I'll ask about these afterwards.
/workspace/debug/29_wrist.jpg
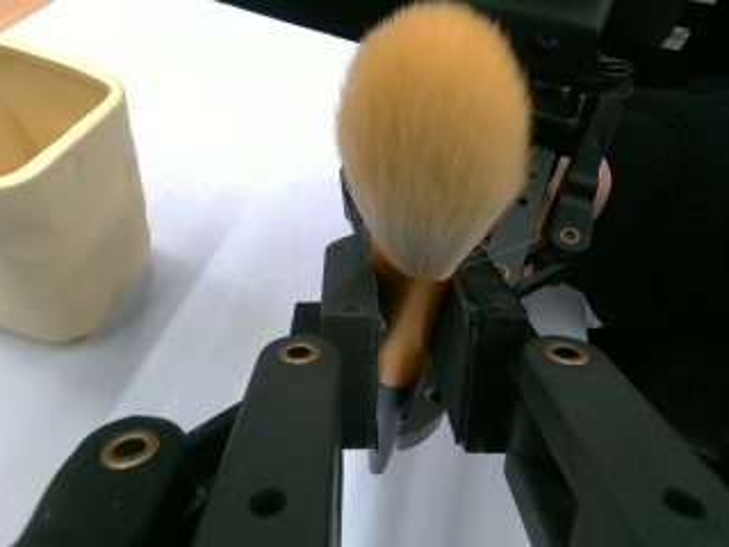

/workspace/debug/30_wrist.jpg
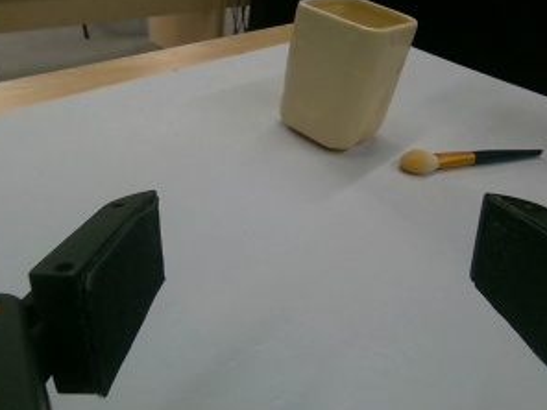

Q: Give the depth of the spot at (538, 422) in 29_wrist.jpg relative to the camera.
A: 6.7 cm
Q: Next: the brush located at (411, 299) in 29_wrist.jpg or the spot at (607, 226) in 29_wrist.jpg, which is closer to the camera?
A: The brush located at (411, 299) in 29_wrist.jpg
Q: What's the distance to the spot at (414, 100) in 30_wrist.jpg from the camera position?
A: 48.5 cm
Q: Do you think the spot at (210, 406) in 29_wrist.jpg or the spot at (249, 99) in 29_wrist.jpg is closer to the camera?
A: The spot at (210, 406) in 29_wrist.jpg
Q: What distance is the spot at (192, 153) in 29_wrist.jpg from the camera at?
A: 35.2 cm
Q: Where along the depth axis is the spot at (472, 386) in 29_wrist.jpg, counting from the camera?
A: 8.0 cm
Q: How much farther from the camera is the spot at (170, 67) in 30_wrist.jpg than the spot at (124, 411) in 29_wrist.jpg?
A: 27.6 cm
